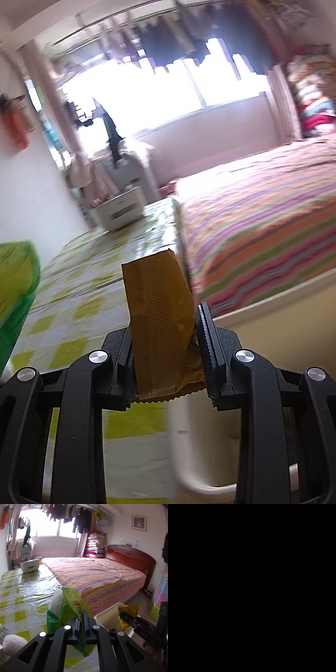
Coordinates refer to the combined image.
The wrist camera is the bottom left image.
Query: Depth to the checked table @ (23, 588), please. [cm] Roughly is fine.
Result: 41 centimeters
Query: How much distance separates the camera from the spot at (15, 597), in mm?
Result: 317 millimeters
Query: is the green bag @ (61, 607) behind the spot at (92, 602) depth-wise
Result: No
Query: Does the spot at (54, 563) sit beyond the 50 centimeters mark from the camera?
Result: Yes
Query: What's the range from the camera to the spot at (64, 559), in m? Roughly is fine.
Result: 1.31 meters
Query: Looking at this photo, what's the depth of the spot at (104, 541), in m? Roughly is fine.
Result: 2.51 meters
